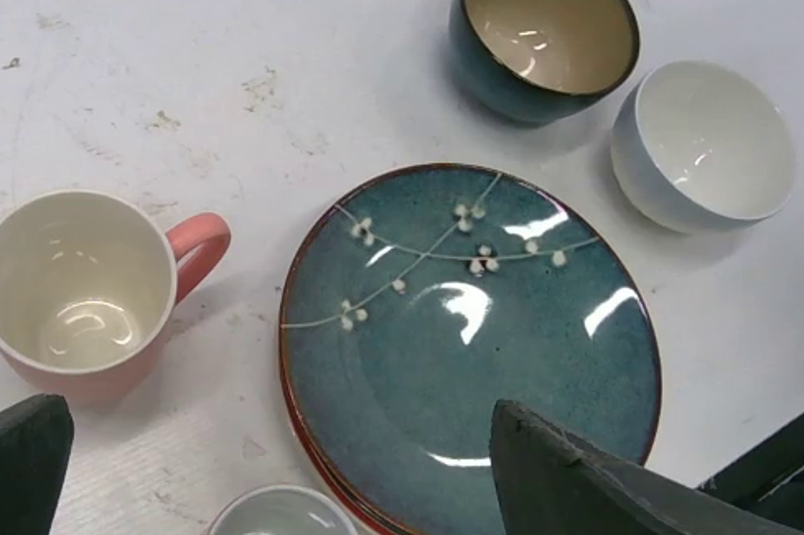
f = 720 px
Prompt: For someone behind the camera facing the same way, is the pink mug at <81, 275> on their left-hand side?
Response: yes

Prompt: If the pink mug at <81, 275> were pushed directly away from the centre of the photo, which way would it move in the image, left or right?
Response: left

